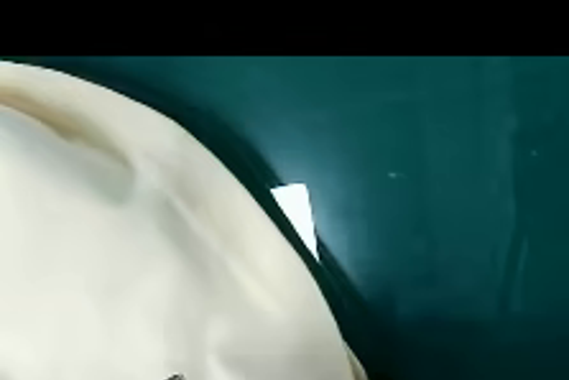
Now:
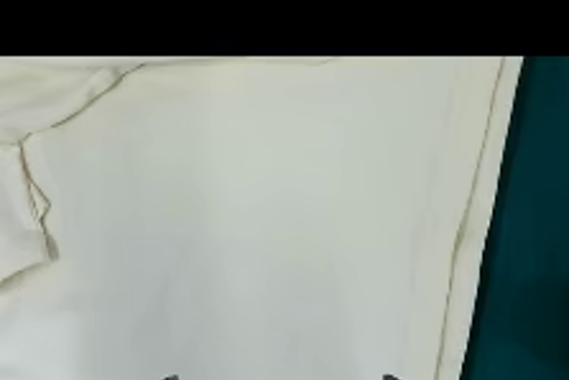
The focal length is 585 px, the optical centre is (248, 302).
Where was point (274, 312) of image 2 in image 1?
out of view
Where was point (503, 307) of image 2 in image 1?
out of view
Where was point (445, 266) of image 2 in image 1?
out of view
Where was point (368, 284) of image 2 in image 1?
out of view
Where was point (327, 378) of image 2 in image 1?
out of view
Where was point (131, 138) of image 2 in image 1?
out of view
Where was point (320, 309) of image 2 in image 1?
out of view
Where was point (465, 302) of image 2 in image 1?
out of view
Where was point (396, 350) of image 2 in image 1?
out of view
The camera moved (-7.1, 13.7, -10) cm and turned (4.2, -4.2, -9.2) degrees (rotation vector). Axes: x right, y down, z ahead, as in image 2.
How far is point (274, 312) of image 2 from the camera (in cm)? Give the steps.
Same point in image 1: out of view, so can't triangulate
Depth ~ 33.5 cm
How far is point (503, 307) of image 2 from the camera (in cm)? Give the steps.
Same point in image 1: out of view, so can't triangulate
Depth ~ 28.0 cm
